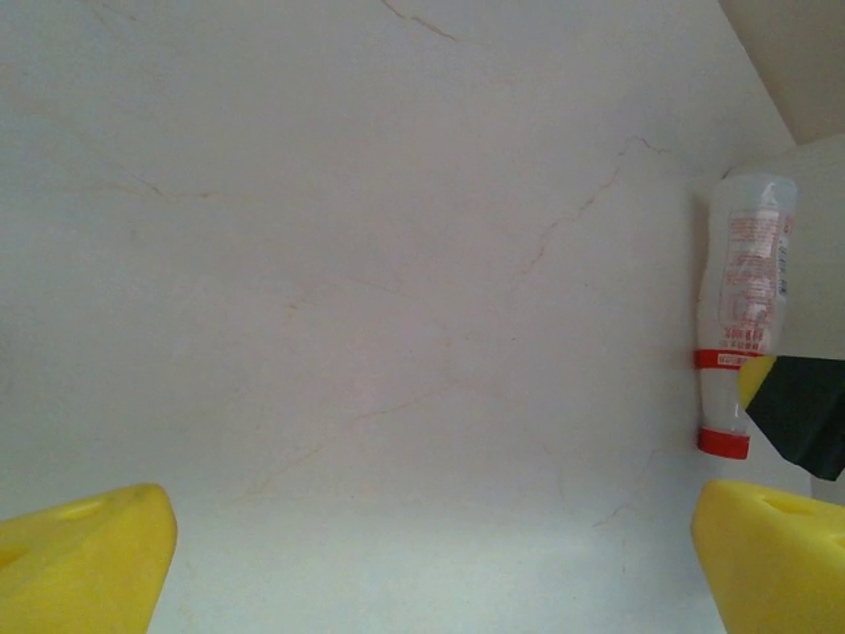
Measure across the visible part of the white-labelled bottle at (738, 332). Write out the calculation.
Real span ≈ 20.0 cm
Edges: (723, 455), (758, 175)
Span in the image = √((758 - 723)² + (455 - 175)²) = 282 px
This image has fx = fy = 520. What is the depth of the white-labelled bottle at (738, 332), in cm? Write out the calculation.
Distance from the camera = focal length × real span / span in the image = 520 × 20.0 / 282 = 36.9 cm
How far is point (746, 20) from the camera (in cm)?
52.1
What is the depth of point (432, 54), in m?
0.220
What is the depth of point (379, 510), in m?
0.184
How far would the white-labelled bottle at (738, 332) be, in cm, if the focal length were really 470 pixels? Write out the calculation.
Distance from the camera = focal length × real span / span in the image = 470 × 20.0 / 282 = 33.3 cm
